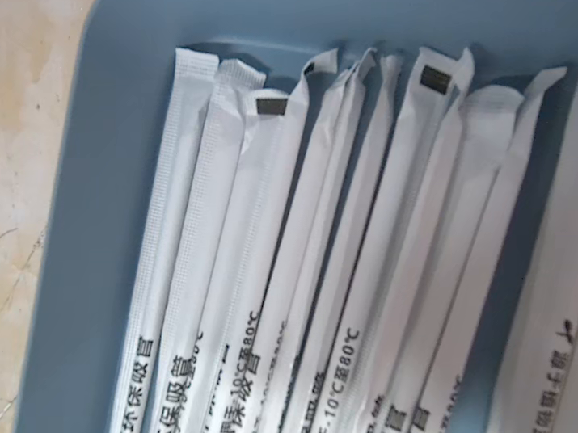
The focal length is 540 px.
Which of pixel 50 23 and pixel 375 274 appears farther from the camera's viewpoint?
pixel 50 23

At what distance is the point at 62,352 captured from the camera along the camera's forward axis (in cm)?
15.2

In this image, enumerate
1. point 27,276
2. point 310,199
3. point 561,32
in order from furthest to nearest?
point 27,276
point 310,199
point 561,32

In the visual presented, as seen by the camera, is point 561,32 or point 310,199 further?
point 310,199

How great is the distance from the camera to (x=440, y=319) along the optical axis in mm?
150

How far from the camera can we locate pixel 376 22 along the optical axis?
5.89 inches

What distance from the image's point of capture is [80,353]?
0.159 m

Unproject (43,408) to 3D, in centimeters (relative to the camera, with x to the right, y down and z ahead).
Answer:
(-7.1, 5.2, 14.7)

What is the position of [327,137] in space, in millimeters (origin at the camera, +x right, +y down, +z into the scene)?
(10, -21, 160)

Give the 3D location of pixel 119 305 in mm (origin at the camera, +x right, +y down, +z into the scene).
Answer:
(-56, 28, 173)

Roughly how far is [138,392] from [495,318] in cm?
10.7

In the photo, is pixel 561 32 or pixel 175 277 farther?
pixel 175 277

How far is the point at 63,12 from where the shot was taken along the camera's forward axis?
187mm

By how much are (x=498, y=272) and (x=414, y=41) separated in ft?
0.201

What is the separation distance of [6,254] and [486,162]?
160mm

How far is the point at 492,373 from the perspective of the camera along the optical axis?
0.485 feet

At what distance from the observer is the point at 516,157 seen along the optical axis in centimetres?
14.8

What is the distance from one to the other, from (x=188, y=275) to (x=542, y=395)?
4.00 inches

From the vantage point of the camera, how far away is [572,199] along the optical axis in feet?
0.473

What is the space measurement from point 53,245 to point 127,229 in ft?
0.106

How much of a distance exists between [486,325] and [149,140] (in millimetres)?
112

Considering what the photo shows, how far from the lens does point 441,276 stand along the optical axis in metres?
0.151

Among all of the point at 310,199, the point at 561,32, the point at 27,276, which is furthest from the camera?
the point at 27,276
